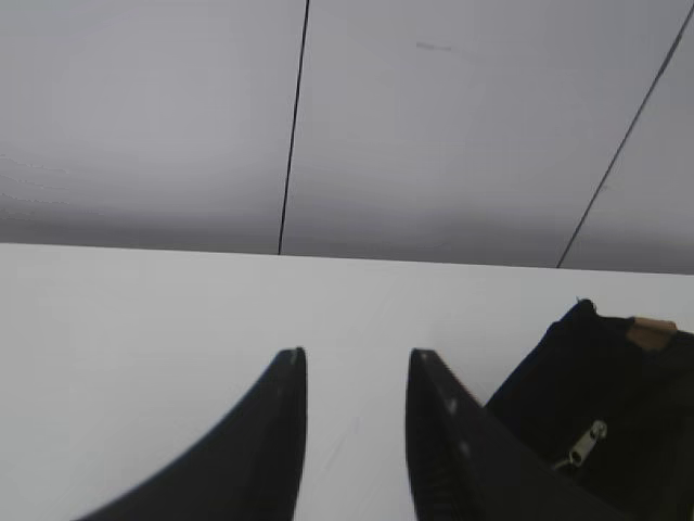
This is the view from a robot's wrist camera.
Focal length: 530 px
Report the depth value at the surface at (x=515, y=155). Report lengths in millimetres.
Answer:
648
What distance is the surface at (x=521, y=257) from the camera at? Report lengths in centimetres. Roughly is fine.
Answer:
75
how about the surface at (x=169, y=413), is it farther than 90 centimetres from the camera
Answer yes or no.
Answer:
no
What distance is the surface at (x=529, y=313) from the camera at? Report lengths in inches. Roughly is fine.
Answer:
23
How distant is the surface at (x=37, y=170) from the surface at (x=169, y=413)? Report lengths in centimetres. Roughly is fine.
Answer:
33
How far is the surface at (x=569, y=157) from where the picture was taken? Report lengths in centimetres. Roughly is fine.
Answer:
66
